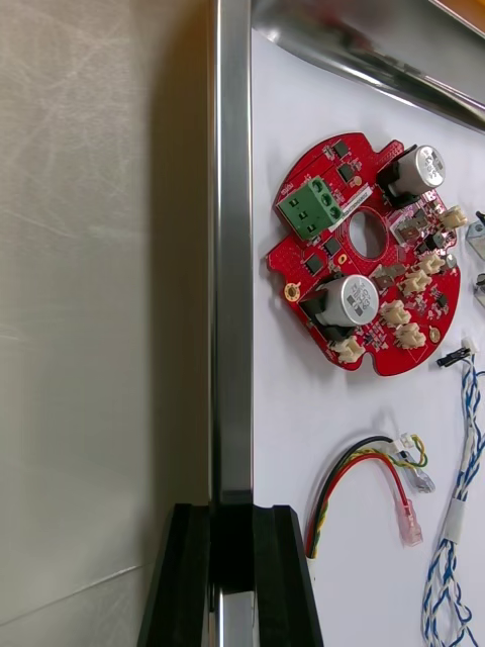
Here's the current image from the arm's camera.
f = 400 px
Based on this photo, what's the distance between the board at column 370, row 268 and the spot at column 374, row 625? Give it in centimetres. Roughly is fine. Leave out the unit.
16

Looking at this photo, what's the depth of the board at column 370, row 268? Give it in centimetres. Roughly is fine. Leave out the unit.
16

Depth to the spot at column 417, row 297, please. Give it in centimetres. Roughly is fine. Leave out the unit.
18

What's the depth to the spot at column 418, row 480? Give it in centimetres. Roughly is fine. Leave out the unit.
19

Range to the spot at column 374, row 625? Give it in centimetres. Roughly is fine. Leave out the unit.
18

Report the point-to-point distance between the spot at column 107, row 198 and the spot at column 412, row 433. Give it in centimetres. Roughly is fine. Leave out the unit.
17

